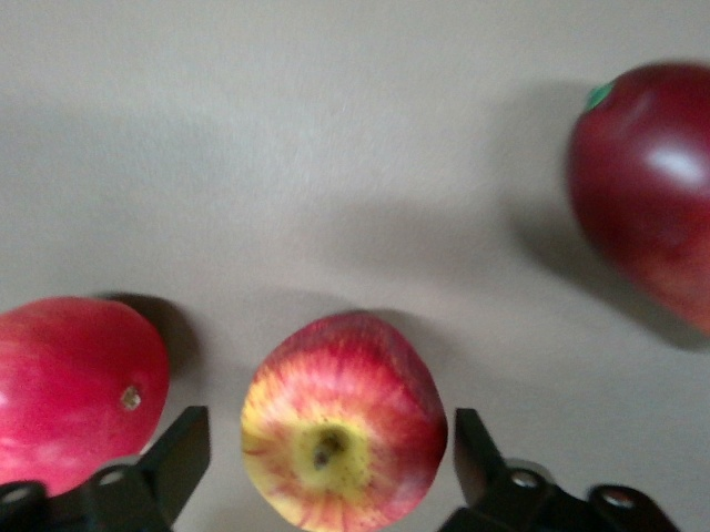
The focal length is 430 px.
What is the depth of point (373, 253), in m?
0.18
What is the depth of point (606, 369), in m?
0.18
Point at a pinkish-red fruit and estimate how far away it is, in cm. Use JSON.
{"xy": [72, 388], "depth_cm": 14.3}
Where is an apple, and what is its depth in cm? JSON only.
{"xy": [345, 433], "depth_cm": 13.0}
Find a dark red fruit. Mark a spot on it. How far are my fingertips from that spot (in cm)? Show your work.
Where the fingertips would meet: pixel (331, 433), depth ~ 16.4 cm
Dark red fruit: pixel (655, 188), depth ~ 11.9 cm
Forward = object depth - fingertip depth = 11.9 - 16.4 = -4.5 cm
Right of the fingertips ~ 9.3 cm
Down from the fingertips ~ -8.5 cm
Straight-line distance = sqrt(forward**2 + right**2 + down**2) = sqrt((-4.5)**2 + 9.3**2 + (-8.5)**2) = 13.4 cm
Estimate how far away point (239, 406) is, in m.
0.20
